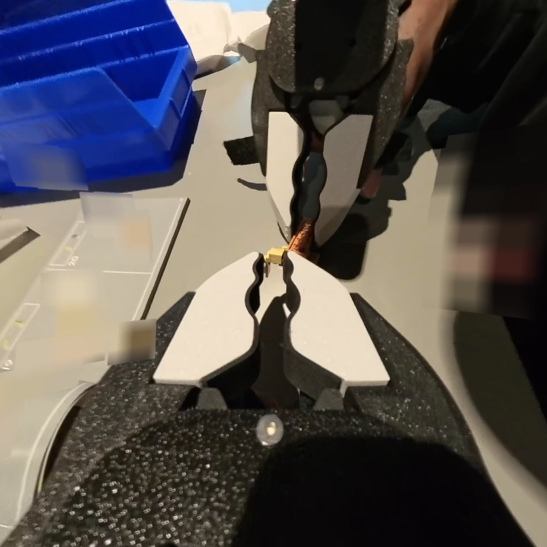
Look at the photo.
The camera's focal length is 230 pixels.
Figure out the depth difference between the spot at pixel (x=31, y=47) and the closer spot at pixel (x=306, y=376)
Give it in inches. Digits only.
10.0

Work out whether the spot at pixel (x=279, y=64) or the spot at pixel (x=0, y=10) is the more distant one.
spot at pixel (x=0, y=10)

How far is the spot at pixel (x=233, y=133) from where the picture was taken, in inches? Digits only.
11.6

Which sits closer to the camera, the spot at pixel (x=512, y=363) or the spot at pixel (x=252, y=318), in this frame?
spot at pixel (x=252, y=318)

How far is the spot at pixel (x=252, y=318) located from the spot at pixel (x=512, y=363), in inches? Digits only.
6.3

